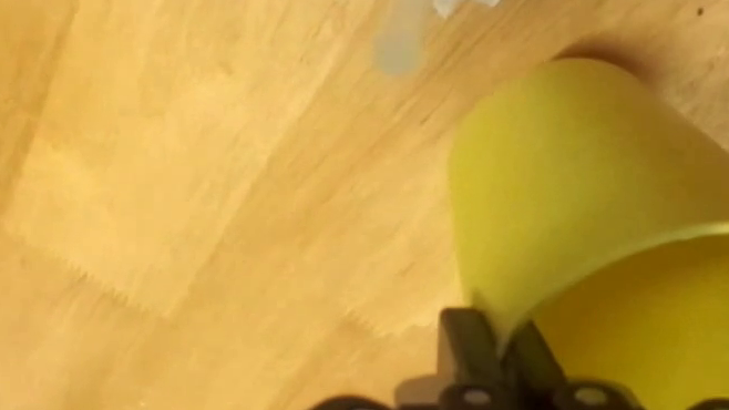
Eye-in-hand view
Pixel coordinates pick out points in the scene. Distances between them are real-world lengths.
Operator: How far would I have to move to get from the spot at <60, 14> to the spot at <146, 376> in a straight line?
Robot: That's roughly 6.8 inches.
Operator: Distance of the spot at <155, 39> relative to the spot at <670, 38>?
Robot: Roughly 5.9 inches in a straight line.
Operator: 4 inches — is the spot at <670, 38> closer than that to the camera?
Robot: nope
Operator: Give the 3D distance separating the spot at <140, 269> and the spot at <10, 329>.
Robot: approx 3.8 inches
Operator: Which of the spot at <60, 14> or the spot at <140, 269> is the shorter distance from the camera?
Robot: The spot at <60, 14> is nearer.
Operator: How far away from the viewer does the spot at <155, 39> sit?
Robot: About 10.2 inches from the camera.
